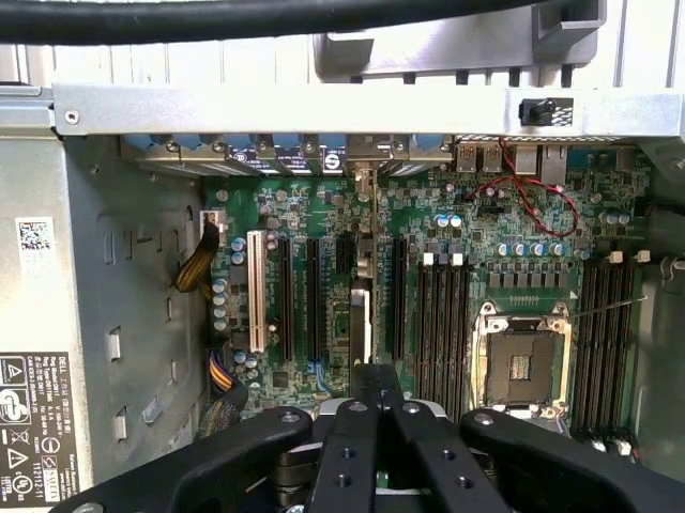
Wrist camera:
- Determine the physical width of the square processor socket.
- 2 in
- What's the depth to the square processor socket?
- 12 in
